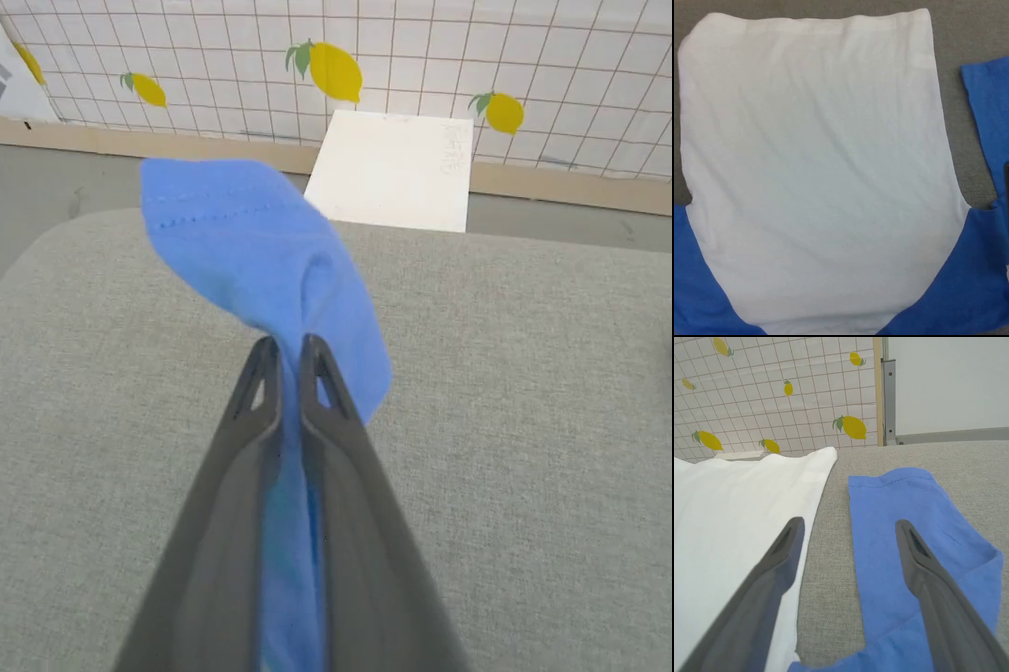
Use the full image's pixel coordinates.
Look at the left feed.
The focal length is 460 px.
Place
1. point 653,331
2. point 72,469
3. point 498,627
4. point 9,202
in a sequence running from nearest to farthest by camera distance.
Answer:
point 498,627 < point 72,469 < point 653,331 < point 9,202

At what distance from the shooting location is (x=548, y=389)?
0.24 meters

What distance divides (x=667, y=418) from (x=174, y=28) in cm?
79.4

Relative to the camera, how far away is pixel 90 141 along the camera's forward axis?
895 mm

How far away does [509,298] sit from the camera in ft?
0.89

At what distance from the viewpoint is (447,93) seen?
2.315 ft

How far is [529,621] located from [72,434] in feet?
0.73

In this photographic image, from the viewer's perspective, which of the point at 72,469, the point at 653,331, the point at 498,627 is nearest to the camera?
the point at 498,627

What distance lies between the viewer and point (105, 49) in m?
0.71

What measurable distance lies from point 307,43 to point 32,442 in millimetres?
675

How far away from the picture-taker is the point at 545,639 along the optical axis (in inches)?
7.08

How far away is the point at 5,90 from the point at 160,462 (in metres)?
0.99

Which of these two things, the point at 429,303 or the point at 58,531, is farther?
the point at 429,303

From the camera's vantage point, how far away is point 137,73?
2.438ft

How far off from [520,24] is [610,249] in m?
0.48

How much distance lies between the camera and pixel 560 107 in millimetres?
698

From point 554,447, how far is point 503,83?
2.088 ft

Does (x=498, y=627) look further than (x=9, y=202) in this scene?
No

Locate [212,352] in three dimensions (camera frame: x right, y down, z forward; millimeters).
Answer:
(-69, 9, 251)

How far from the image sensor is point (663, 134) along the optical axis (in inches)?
27.90

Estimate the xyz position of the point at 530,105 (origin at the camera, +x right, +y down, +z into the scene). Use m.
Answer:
(0.284, -0.343, 0.701)

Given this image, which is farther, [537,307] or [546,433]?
[537,307]

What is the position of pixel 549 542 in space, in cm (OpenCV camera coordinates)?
(8.5, 8.3, 19.9)
